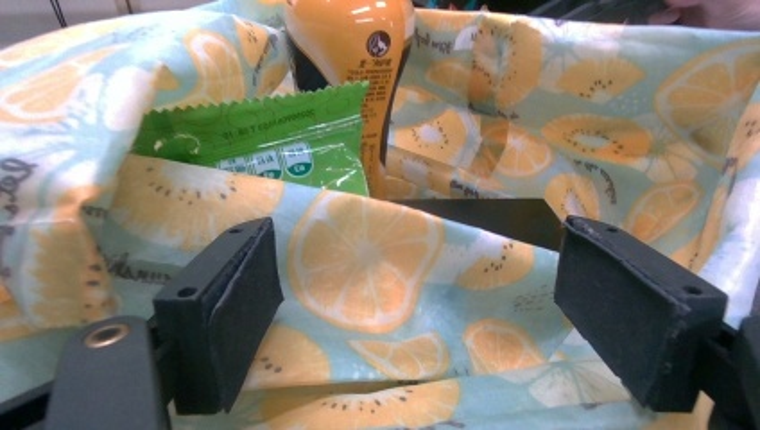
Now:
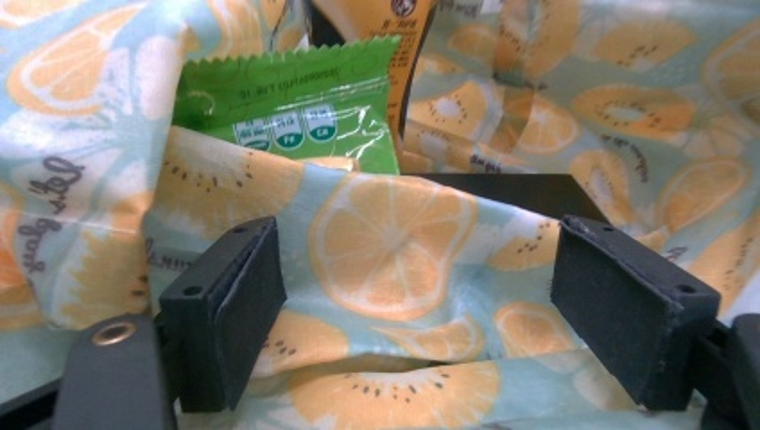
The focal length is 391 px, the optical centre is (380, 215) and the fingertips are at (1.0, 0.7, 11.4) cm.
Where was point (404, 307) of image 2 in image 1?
[375, 321]
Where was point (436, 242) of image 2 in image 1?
[406, 262]
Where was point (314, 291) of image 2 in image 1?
[292, 302]
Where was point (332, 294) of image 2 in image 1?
[309, 307]
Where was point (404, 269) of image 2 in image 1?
[374, 286]
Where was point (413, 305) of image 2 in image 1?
[383, 320]
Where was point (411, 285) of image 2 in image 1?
[381, 301]
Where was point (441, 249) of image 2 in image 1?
[411, 269]
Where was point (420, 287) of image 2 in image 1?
[389, 304]
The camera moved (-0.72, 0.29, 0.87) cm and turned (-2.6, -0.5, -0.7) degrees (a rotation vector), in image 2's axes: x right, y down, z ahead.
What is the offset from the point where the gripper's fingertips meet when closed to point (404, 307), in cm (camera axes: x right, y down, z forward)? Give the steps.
In image 1: (375, 321)
Lens distortion: small
With the camera's turn undone = (375, 321) rotated by (2.6, 0.5, 0.7) degrees = (377, 302)
Disparity in x = 377 - 404 = -27 px
Pixels from centre = 377 - 380 = -3 px
Depth = (focal length · move right - pixels from centre · move ahead) / disparity = (391 · (-0.72) - (-3) · 0.87) / (-27) = (-281.52 - (-2.61)) / (-27) = -278.91 / (-27) = 10.3 cm
Right of the camera = (x - centre x) · depth / focal length = (404 - 380) · 10.3 / 391 = 0.6 cm
Down from the camera = (y - centre y) · depth / focal length = (307 - 215) · 10.3 / 391 = 2.4 cm
From the fingertips = (right, down, depth) - fingertips = (0.6, 2.4, 10.3) - (1.0, 0.7, 11.4) = (-0.4, 1.7, -1.1) cm
Between the fingers? maybe
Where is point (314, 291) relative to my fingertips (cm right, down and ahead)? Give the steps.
In image 1: (292, 302)
Lens distortion: small
With the camera's turn undone = (292, 302) rotated by (2.6, 0.5, 0.7) degrees = (295, 282)
Disparity in x = 295 - 314 = -19 px
Pixels from centre = 295 - 380 = -85 px
Depth = (focal length · move right - pixels from centre · move ahead) / disparity = (391 · (-0.72) - (-85) · 0.87) / (-19) = (-281.52 - (-73.95)) / (-19) = -207.57 / (-19) = 10.9 cm
Right of the camera = (x - centre x) · depth / focal length = (314 - 380) · 10.9 / 391 = -1.8 cm
Down from the camera = (y - centre y) · depth / focal length = (291 - 215) · 10.9 / 391 = 2.1 cm
From the fingertips = (right, down, depth) - fingertips = (-1.8, 2.1, 10.9) - (1.0, 0.7, 11.4) = (-2.8, 1.4, -0.5) cm
Between the fingers? maybe
